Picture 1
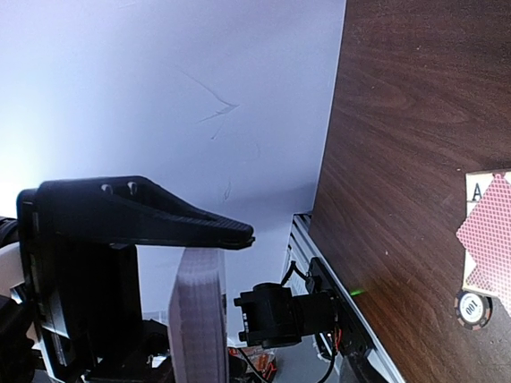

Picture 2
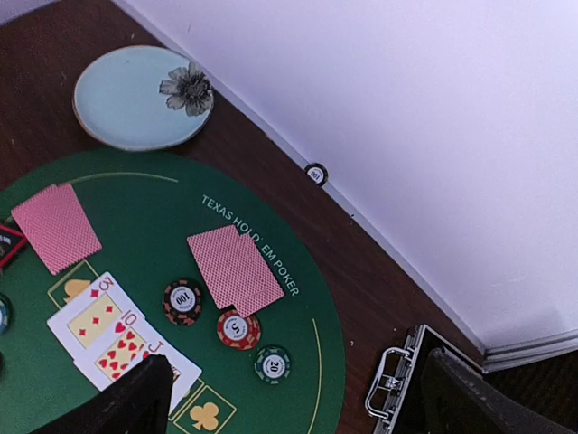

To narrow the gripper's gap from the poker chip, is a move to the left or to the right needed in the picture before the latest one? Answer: right
